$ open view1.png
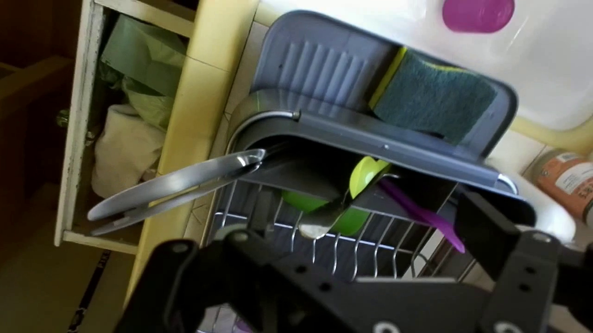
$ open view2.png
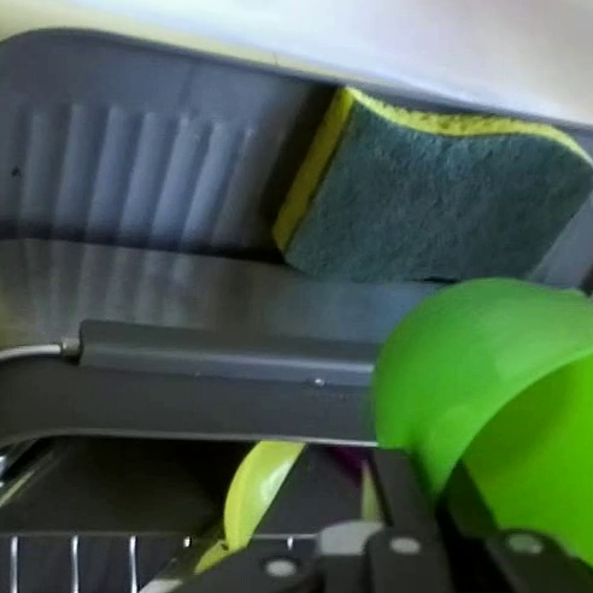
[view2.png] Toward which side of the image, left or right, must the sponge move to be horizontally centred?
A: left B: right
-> A
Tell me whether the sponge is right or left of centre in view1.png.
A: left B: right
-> B
